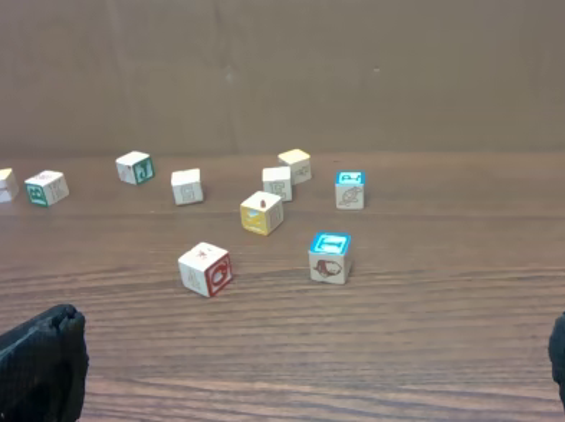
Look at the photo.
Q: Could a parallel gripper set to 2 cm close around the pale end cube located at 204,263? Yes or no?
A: No
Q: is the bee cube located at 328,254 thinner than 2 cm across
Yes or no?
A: No
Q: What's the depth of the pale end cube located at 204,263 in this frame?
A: The depth is 37.6 cm.
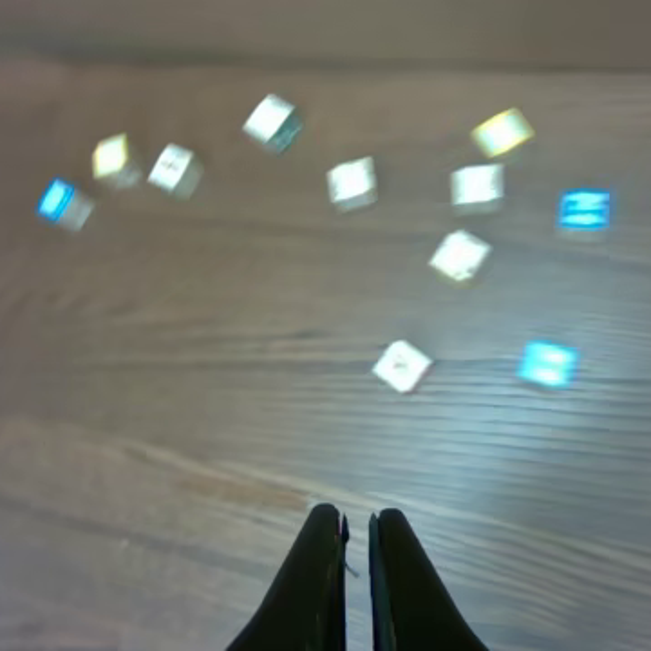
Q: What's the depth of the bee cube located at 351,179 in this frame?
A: The depth is 48.6 cm.
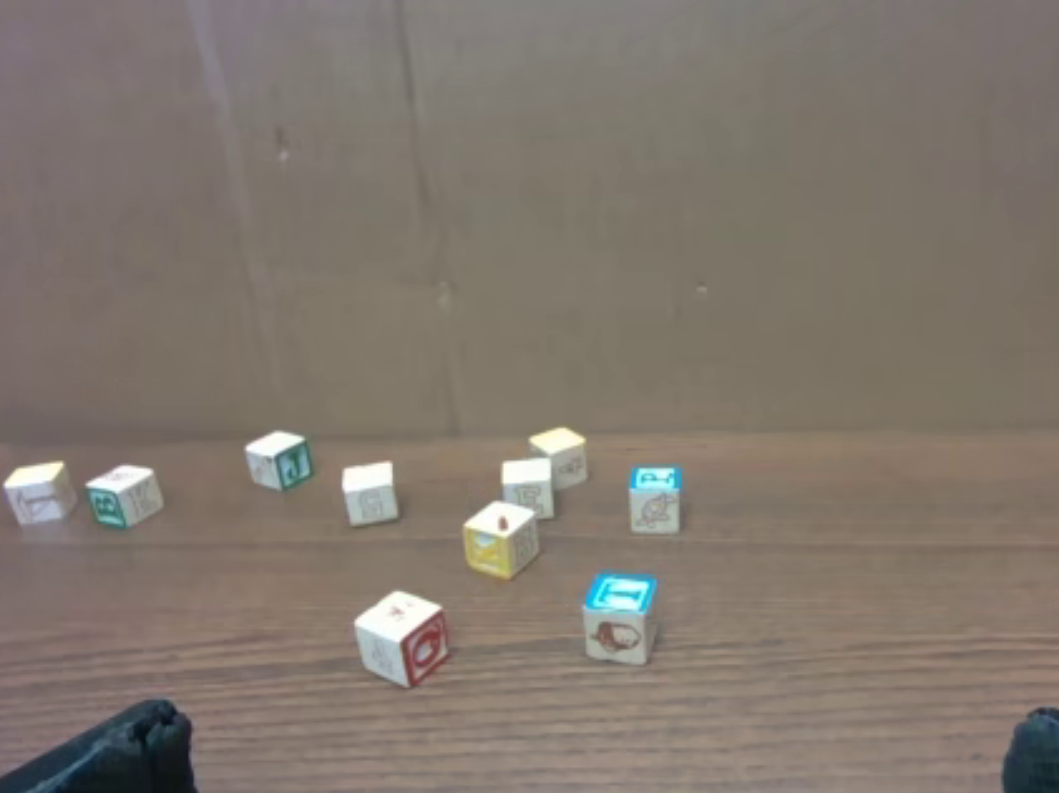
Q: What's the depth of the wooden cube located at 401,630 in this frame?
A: The depth is 37.7 cm.
